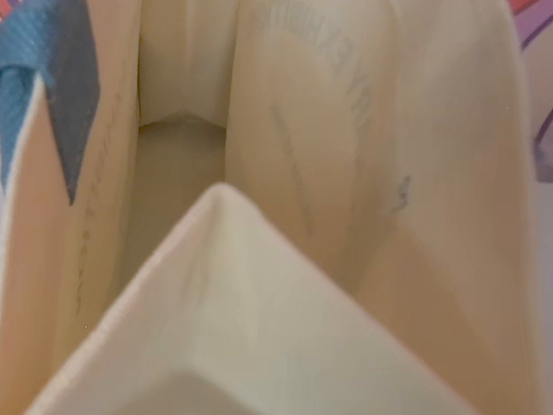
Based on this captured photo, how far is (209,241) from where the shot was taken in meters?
0.080

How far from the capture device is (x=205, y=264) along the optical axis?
81mm

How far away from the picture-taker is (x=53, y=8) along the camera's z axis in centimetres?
9.4

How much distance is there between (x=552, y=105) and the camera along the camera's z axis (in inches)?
18.04

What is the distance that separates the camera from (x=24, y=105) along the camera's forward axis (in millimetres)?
82

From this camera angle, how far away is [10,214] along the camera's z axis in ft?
0.227

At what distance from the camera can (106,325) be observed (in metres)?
0.068

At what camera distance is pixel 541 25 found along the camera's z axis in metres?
0.409
